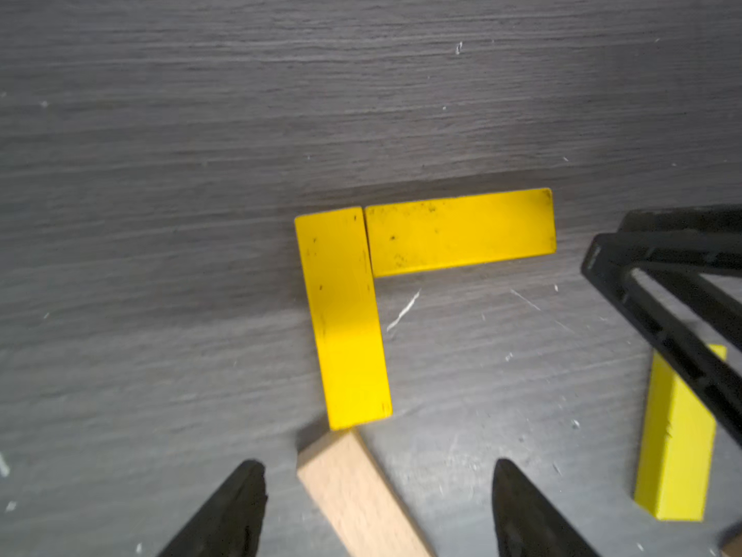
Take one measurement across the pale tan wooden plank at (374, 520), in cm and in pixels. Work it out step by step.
True size ≈ 3.1 cm
Edges: (341, 542), (402, 503)
Size in the image = sqrt((402 - 341)^2 + (542 - 503)^2) = 72 px
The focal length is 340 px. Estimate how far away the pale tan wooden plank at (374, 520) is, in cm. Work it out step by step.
Distance from the camera = focal length * true size / size in the image = 340 * 3.1 / 72 = 14.6 cm
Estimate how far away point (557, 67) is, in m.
0.177
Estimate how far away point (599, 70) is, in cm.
18.0
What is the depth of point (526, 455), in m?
0.181
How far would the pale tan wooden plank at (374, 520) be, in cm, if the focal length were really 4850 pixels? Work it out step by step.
Distance from the camera = focal length * true size / size in the image = 4850 * 3.1 / 72 = 208.8 cm
